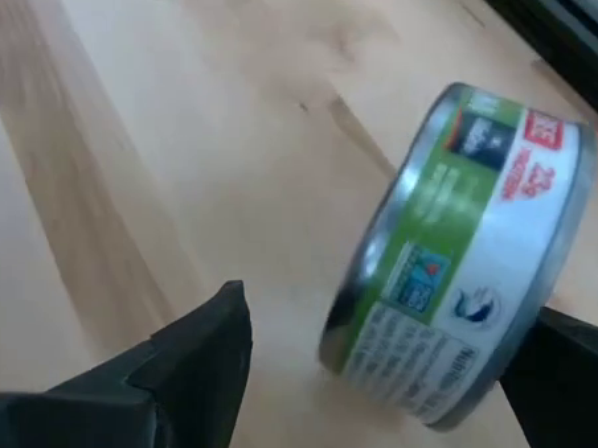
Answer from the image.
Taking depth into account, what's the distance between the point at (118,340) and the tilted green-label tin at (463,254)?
12.4 cm
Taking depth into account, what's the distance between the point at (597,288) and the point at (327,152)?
11.4 cm
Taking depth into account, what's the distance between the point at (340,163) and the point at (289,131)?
2.6 cm
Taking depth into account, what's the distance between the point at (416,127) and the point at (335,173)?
4.1 cm
